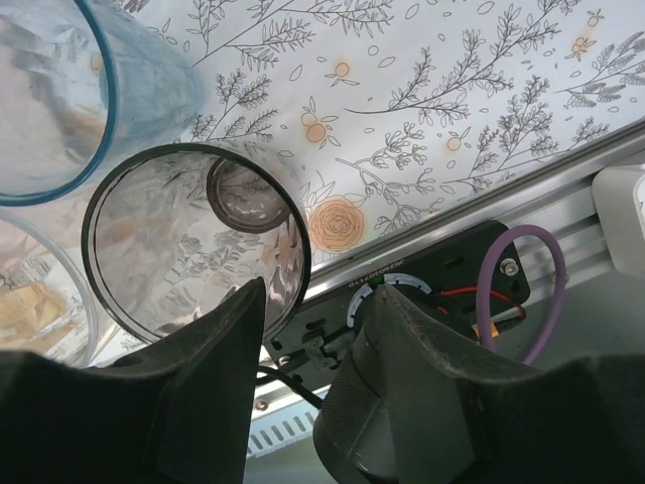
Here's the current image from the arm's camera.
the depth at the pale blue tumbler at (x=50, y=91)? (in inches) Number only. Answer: 9.9
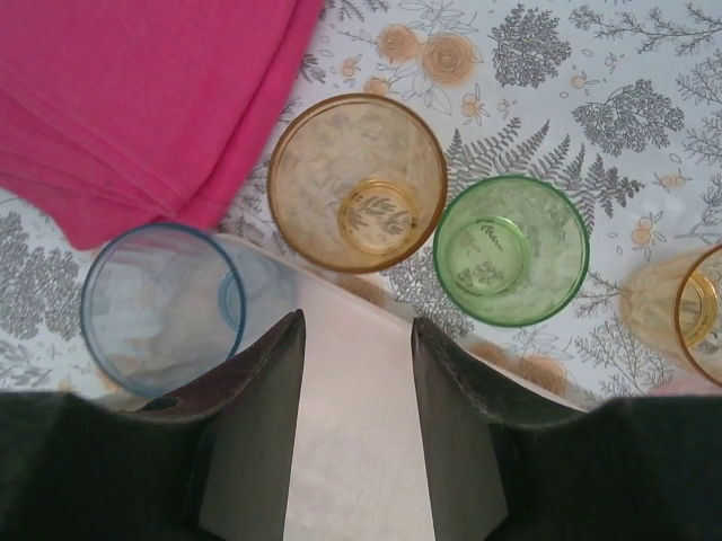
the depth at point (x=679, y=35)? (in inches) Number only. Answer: 12.5
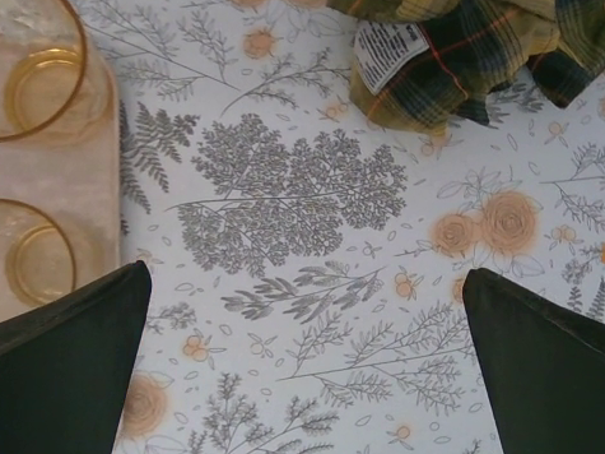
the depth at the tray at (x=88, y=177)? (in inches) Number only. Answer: 12.6
